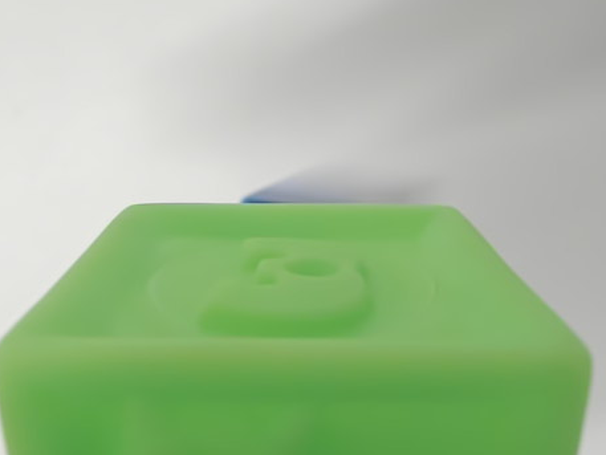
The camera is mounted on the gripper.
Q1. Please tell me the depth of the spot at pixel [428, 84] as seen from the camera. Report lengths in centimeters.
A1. roughly 28.4 centimeters

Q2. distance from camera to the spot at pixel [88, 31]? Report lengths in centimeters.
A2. roughly 28.0 centimeters

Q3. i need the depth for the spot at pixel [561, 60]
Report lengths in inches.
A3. roughly 11.1 inches

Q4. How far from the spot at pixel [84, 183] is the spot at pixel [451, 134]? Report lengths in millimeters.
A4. roughly 162 millimeters

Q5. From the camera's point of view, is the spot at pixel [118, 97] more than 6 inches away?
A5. yes

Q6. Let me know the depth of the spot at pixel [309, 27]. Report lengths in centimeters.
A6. roughly 27.8 centimeters

